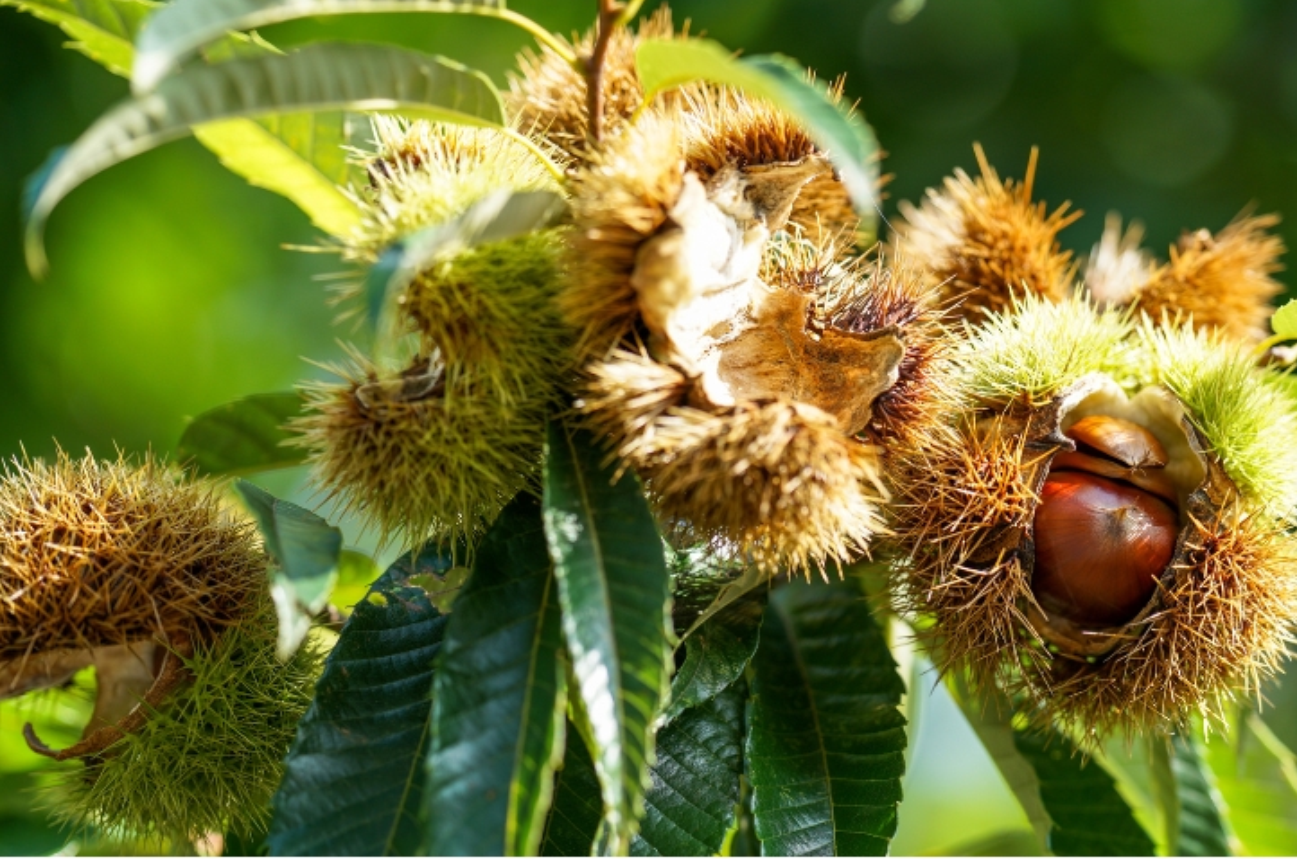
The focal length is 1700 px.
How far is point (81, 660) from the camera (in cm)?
31.6
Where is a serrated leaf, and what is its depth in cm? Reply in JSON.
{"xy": [263, 99], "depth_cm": 26.1}
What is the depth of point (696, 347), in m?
0.286
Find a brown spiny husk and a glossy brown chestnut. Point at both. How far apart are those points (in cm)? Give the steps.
Brown spiny husk: at (87, 572), depth ≈ 31.3 cm
Glossy brown chestnut: at (1100, 546), depth ≈ 32.3 cm
Difference in the image plane ≈ 18.8 cm
Depth difference = 32.3 - 31.3 = 1.0 cm
Straight-line distance = √(difference in the image plane² + depth difference²) = √(18.8² + 1.0²) = 18.8 cm
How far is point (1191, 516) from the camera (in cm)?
32.8
